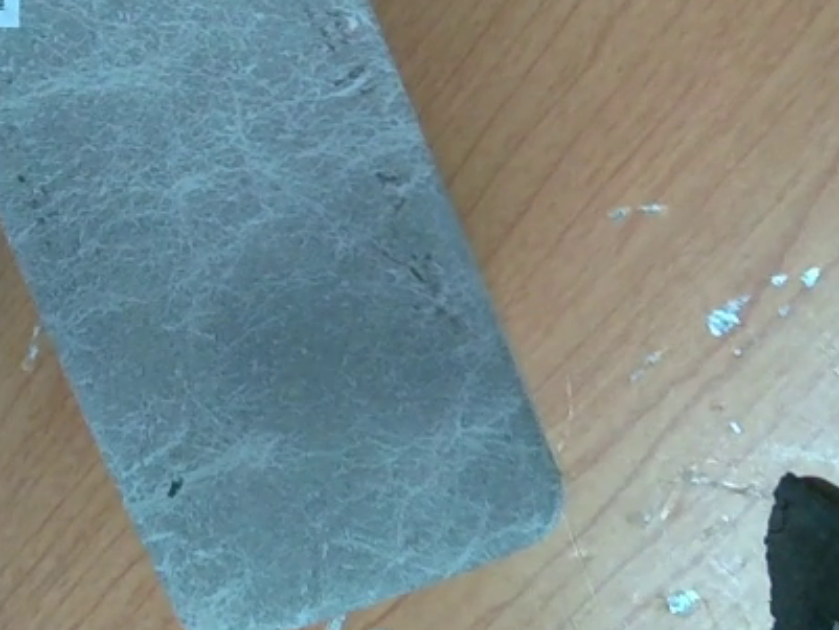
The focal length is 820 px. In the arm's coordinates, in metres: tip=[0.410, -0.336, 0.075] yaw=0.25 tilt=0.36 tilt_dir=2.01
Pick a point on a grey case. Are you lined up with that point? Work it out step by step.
Grey case: pixel (189, 126)
Where the gripper would land: (386, 448)
Error right in the picture: about -0.029 m
Error up in the picture: about 0.048 m
Picture right, in the arm's axes = (cos(yaw), sin(yaw)) = (cos(0.25), sin(0.25)) = (0.969, 0.247)
Picture up, in the arm's axes = (-sin(yaw), cos(yaw)) = (-0.247, 0.969)
Move = error right * picture right + error up * picture up = -0.029 * (0.969, 0.247) + 0.048 * (-0.247, 0.969) = (-0.040, 0.039) m
Goal = tip + move = (0.410, -0.336) + (-0.040, 0.039) = (0.370, -0.297) m
Distance to move = sqrt((-0.040)^2 + 0.039^2) = 0.056 m
Lined up (within 0.02 m)? 0.056 >= 0.02, so no
